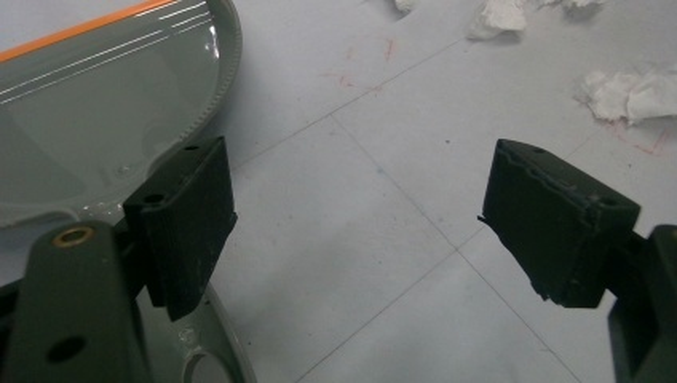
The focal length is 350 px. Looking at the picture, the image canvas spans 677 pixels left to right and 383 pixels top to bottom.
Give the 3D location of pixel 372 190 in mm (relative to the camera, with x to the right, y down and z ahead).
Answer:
(16, -1, 162)

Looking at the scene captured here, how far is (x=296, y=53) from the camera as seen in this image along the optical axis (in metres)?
0.205

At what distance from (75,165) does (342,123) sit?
132 millimetres

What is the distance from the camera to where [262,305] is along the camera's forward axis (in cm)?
13.7

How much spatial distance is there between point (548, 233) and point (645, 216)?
119 millimetres

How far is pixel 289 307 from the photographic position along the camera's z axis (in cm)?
13.7

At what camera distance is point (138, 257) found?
0.240 ft

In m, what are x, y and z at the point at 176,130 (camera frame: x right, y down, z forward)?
(-0.083, -0.032, 0.177)

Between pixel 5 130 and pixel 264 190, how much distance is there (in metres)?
0.138

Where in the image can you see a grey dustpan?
(88, 120)

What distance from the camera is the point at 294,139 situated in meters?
0.175

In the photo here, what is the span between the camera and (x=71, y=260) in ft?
0.206

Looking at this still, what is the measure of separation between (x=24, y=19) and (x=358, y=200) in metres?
0.236

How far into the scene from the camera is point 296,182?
164 millimetres

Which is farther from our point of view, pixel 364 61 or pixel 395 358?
pixel 364 61

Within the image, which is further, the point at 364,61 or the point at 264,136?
the point at 364,61

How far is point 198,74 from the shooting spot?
0.195m

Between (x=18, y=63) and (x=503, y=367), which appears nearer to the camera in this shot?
(x=503, y=367)
